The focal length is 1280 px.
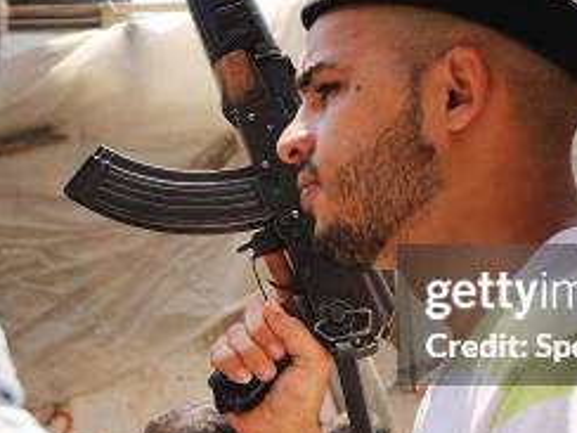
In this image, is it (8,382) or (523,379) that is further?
(523,379)

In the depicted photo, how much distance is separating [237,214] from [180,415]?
93 centimetres

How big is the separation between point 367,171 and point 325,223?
4.1 inches

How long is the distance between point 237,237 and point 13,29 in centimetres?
199

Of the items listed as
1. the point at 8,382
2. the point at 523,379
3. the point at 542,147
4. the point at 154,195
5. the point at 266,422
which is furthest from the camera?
the point at 154,195

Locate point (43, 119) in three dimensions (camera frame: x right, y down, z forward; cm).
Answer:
(-135, -53, 703)

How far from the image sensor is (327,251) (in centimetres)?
189

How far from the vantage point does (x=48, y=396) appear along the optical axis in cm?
687

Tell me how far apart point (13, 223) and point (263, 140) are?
3.96 meters

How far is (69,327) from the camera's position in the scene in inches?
271

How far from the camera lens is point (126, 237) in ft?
22.9

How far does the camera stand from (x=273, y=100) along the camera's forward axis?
11.1 ft

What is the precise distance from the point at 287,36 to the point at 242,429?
4.75 metres

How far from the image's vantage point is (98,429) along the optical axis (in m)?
6.91

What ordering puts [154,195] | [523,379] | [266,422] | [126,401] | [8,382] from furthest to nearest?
1. [126,401]
2. [154,195]
3. [266,422]
4. [523,379]
5. [8,382]

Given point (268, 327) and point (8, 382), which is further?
point (268, 327)

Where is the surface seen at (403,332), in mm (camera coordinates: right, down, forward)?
(225, 227, 2544)

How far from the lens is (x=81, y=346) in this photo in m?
6.86

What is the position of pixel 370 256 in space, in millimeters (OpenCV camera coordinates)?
(117, 57, 1848)

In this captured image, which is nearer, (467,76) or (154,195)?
(467,76)

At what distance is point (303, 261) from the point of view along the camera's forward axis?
292cm

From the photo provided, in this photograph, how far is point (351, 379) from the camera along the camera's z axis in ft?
9.83

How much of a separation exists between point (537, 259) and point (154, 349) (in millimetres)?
5416
